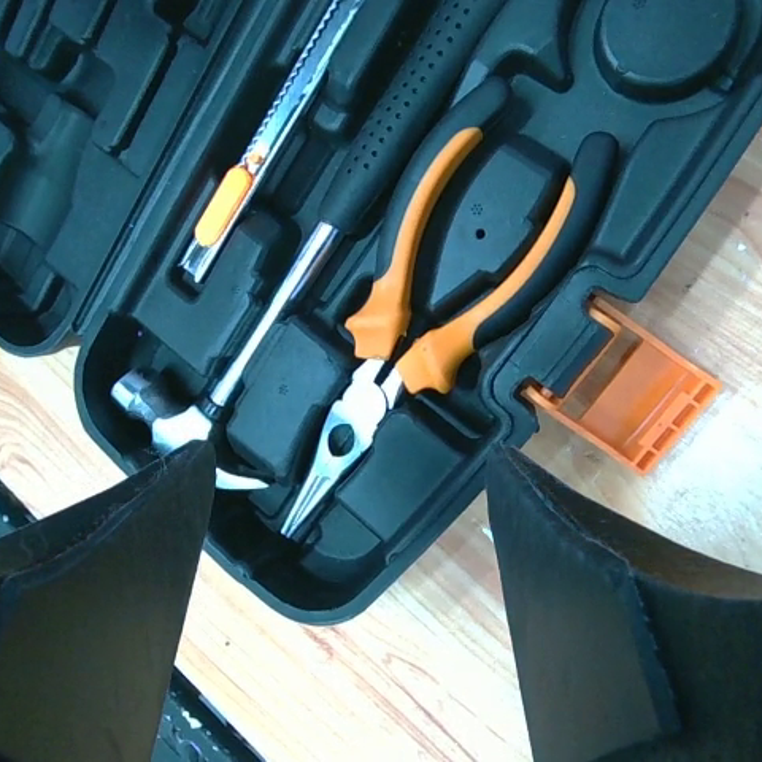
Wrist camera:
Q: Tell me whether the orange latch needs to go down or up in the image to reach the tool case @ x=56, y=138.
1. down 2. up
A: 2
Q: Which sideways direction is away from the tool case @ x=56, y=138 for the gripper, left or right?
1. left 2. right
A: 2
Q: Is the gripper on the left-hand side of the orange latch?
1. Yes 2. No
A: 1
